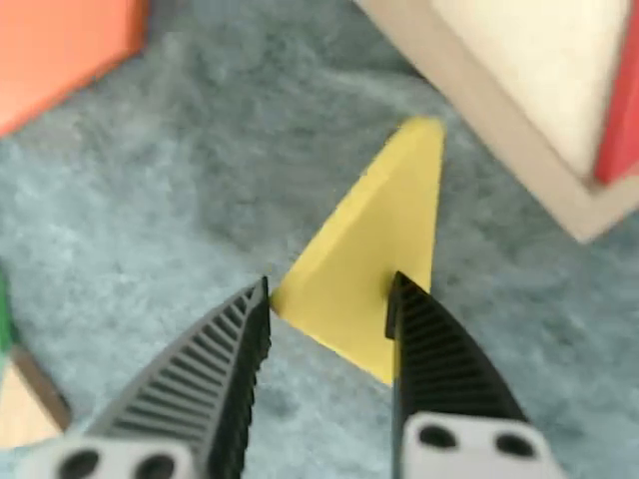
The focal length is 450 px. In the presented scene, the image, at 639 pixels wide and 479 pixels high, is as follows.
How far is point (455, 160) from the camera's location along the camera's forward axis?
118 millimetres

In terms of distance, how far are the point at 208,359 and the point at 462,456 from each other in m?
0.050

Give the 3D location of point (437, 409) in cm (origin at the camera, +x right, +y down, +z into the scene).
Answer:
(2.3, 3.1, 8.0)

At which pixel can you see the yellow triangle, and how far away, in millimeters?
(374,230), 112 millimeters

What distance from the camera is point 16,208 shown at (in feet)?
0.428

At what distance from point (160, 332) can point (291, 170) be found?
7.0 cm

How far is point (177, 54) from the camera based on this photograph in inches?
4.38

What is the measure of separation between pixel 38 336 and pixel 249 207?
8.2cm

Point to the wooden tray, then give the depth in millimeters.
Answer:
[499,114], 108 millimeters

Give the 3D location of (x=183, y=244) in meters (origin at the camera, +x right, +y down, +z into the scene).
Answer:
(-0.037, 0.003, 0.134)

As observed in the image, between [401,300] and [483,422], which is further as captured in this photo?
[401,300]

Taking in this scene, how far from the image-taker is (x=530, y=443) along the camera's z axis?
0.070 m

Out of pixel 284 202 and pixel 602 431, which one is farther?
pixel 602 431

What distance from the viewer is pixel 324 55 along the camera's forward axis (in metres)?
0.110

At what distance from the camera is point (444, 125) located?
113 mm

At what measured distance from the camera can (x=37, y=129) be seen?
0.397ft

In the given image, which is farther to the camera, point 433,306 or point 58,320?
point 58,320

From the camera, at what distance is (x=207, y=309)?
0.143m
